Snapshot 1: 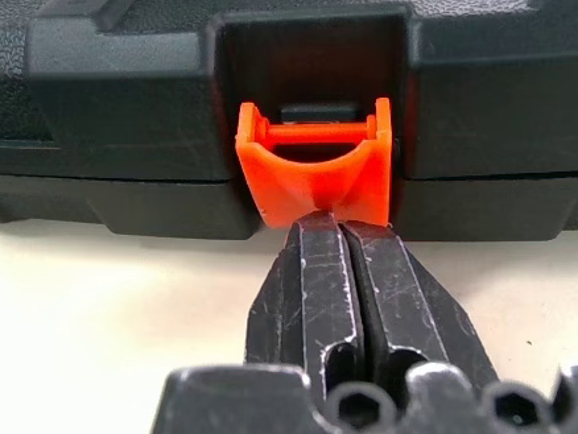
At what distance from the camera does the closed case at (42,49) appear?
97mm.

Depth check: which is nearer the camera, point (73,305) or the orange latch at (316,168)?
The orange latch at (316,168).

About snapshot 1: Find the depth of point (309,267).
73mm.

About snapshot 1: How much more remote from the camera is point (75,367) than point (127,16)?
20mm.

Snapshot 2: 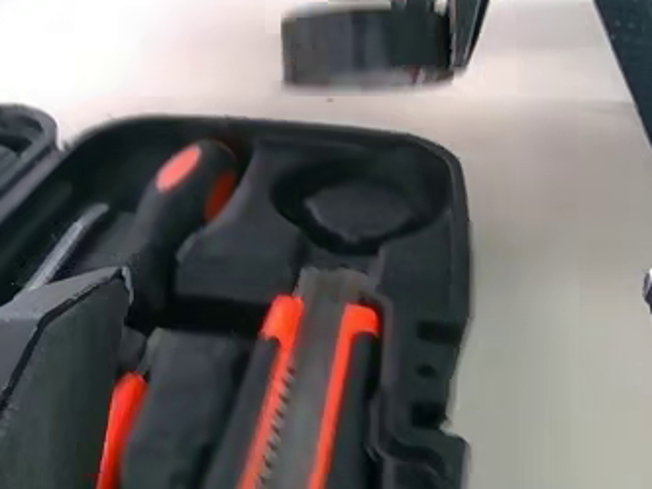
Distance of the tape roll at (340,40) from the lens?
226mm.

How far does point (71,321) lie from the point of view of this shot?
83mm.

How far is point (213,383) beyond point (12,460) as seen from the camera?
122mm.

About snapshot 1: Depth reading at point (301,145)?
98mm.

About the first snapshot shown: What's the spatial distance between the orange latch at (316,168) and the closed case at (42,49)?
56mm.

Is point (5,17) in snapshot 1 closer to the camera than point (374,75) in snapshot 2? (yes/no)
Yes.

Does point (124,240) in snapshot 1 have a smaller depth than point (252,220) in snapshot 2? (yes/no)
Yes.

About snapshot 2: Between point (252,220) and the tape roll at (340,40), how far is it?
61mm.

